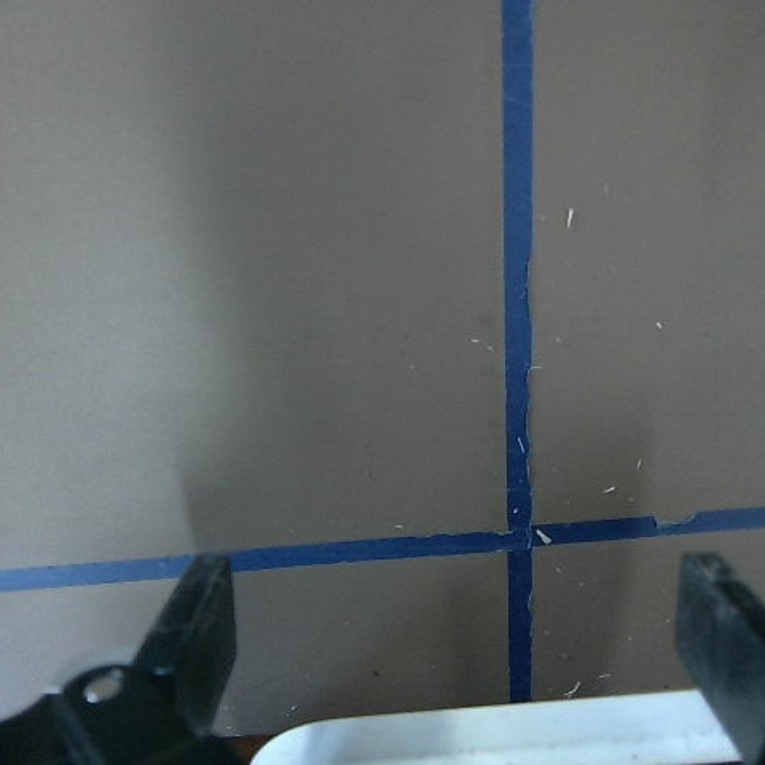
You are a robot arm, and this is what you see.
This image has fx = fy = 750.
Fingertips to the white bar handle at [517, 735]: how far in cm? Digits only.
3.5
